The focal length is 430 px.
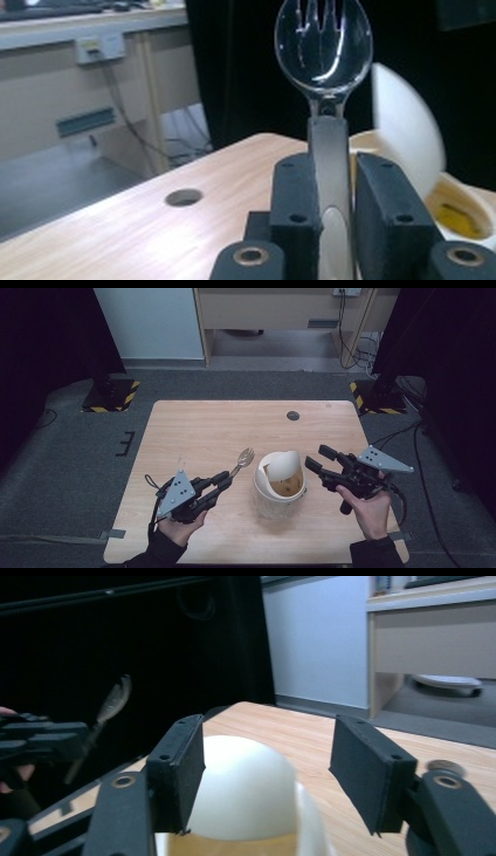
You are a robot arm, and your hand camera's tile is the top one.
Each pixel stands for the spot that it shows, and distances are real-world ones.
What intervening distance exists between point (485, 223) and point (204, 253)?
30.8 cm

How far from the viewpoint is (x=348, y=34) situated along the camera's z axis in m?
0.14

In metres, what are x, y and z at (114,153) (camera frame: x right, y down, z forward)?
(-0.645, 0.072, 2.160)

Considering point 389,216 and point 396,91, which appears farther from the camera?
point 396,91

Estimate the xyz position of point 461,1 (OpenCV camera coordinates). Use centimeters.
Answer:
(13.8, -9.0, 26.6)

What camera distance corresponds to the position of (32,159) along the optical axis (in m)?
2.25

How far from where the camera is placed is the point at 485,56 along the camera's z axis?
3.178 ft

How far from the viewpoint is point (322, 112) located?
0.12m

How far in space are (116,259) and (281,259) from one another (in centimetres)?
43.6

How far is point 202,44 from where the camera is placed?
5.221ft

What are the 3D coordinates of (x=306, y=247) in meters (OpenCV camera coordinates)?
(0.011, 0.019, 0.074)

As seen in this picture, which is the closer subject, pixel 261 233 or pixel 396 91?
pixel 261 233

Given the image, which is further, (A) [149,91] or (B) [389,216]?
(A) [149,91]

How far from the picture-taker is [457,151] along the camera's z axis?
43.02 inches

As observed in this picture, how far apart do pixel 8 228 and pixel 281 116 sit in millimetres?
1100

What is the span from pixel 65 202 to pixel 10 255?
141.2cm

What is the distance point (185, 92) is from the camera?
1.86 metres

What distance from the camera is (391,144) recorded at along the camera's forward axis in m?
0.19

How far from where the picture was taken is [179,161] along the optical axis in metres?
1.97

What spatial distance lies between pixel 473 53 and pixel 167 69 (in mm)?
1175

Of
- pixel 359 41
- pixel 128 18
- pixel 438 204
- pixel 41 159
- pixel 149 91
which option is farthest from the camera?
pixel 41 159

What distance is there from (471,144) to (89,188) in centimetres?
154.4

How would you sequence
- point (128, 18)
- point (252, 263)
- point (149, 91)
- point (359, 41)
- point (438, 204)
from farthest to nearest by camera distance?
point (149, 91) → point (128, 18) → point (438, 204) → point (359, 41) → point (252, 263)
